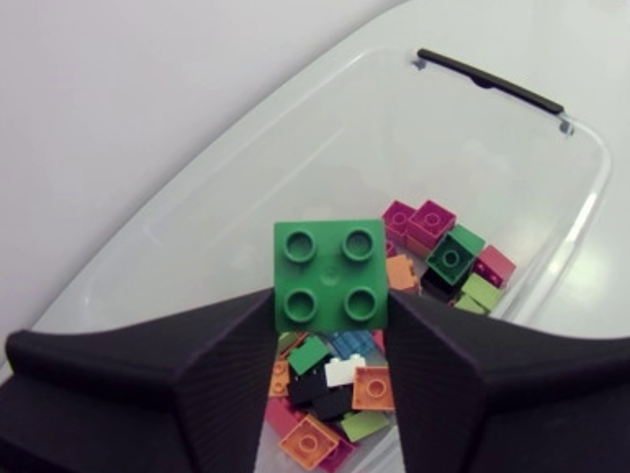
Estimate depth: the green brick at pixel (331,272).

0.101 meters.

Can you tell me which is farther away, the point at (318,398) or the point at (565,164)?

The point at (318,398).

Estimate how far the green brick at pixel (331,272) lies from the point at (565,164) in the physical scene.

0.173 meters.

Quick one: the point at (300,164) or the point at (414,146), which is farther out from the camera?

The point at (414,146).

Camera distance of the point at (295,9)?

0.493 meters.

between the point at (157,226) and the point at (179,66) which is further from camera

The point at (179,66).

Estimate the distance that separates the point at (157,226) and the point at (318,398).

0.172 meters.

